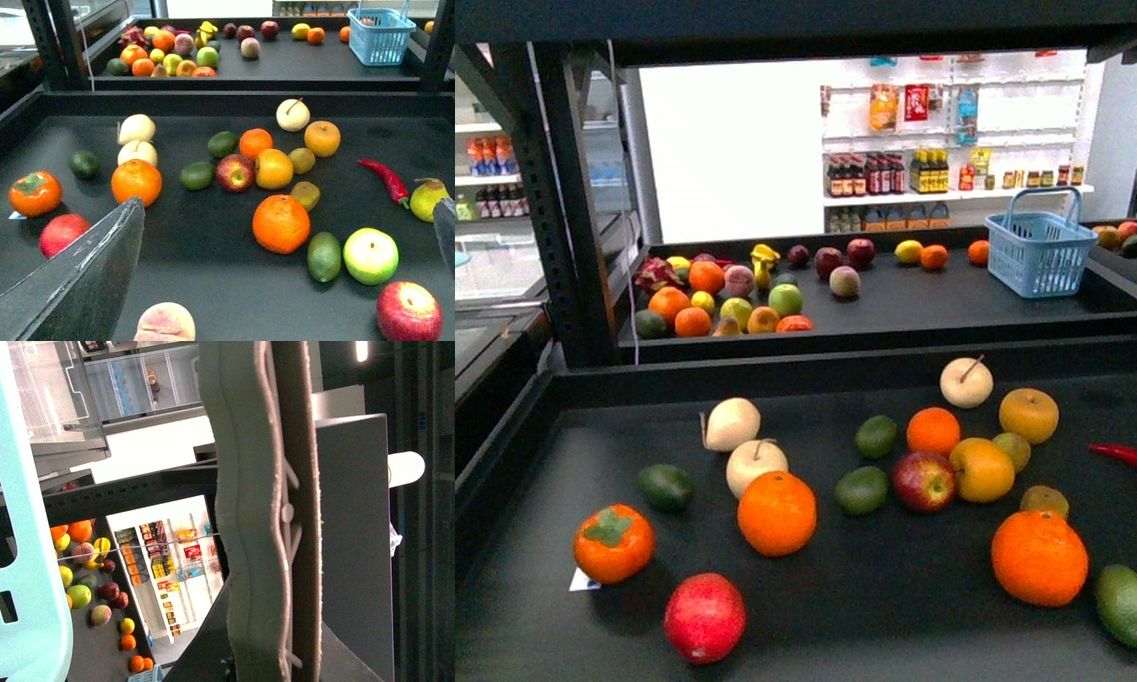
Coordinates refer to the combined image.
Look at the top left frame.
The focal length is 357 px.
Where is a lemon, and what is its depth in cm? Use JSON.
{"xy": [301, 31], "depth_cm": 177.6}
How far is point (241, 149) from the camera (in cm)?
84.7
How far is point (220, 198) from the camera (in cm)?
74.2
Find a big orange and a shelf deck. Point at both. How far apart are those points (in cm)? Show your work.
Big orange: at (281, 223), depth: about 58.5 cm
Shelf deck: at (203, 268), depth: about 59.4 cm
Difference in the image plane: about 15.2 cm
Depth difference = 59.4 - 58.5 = 0.9 cm
Total distance = sqrt(difference in the image plane^2 + depth difference^2) = sqrt(15.2^2 + 0.9^2) = 15.2 cm
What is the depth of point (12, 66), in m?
1.027
